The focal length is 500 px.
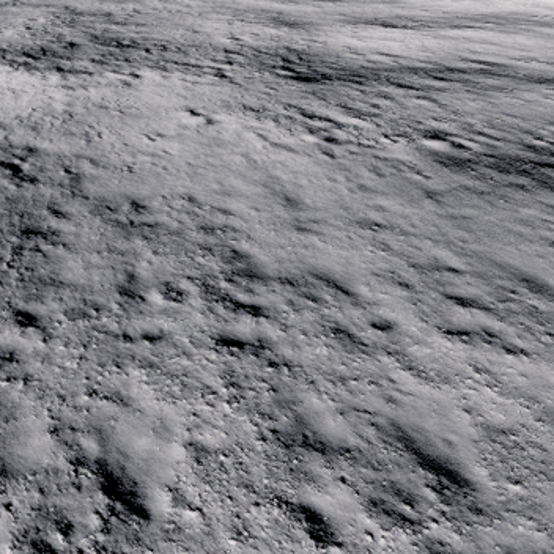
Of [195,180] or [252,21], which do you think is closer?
[195,180]

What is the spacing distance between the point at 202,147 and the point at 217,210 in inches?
191

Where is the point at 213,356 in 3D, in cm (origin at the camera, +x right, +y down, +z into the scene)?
(-110, 128, 839)

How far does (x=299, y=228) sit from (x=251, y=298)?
10.5 ft

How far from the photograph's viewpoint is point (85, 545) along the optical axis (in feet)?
18.5

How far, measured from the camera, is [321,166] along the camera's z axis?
16.1 metres

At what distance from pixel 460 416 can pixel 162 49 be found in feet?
104

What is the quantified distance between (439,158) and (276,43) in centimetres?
2409

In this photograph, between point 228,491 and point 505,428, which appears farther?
point 505,428

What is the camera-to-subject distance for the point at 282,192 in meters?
14.1

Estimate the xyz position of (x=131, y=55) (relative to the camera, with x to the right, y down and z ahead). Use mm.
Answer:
(-9214, -13988, 29756)

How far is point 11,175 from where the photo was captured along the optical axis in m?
13.5

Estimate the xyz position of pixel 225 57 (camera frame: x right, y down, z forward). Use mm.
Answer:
(-3351, -14109, 31015)

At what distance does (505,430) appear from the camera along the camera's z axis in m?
7.91

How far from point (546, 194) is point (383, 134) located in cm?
611

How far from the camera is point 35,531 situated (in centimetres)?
568

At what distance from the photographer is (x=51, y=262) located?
1011cm

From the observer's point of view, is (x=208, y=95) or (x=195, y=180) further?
(x=208, y=95)

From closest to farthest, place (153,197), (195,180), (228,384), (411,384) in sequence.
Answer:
(228,384)
(411,384)
(153,197)
(195,180)

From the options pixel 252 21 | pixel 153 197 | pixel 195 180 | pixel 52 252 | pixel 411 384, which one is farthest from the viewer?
pixel 252 21

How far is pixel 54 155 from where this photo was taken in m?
15.1

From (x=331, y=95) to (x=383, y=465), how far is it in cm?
2050

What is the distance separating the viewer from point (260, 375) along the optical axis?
8.18 metres
